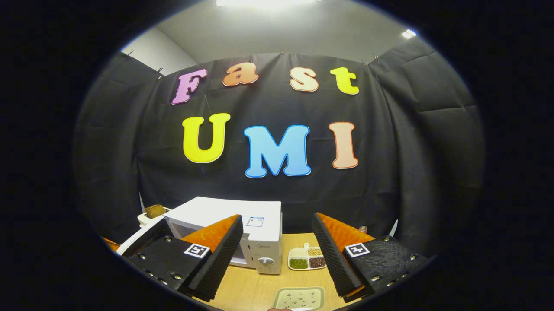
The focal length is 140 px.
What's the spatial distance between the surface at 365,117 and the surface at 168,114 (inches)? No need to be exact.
53 inches.

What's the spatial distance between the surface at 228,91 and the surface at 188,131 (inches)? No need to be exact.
15 inches.

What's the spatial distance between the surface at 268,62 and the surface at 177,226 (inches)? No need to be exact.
44 inches.

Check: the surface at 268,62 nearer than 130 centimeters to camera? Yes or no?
Yes.

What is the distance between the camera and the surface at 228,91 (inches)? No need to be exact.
28 inches.

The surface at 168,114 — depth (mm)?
708 millimeters.

